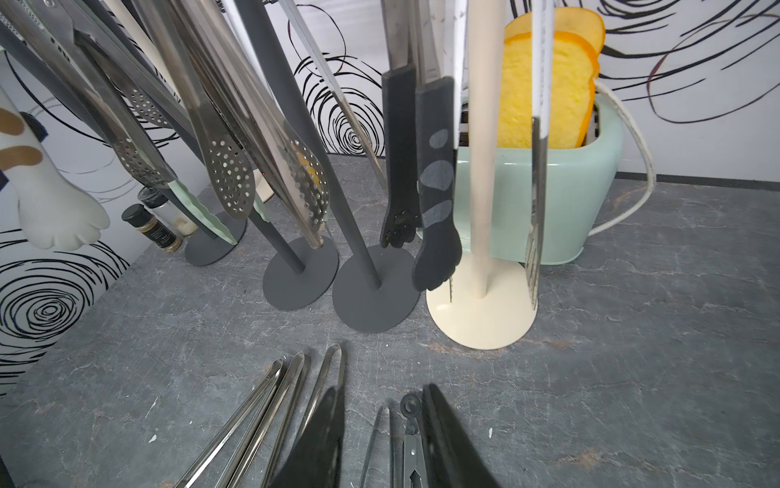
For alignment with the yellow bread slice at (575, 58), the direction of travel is right.
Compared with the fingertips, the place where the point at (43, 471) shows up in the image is lower.
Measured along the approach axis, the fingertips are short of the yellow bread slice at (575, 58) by 8 inches.
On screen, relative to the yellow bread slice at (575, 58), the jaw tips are lower.
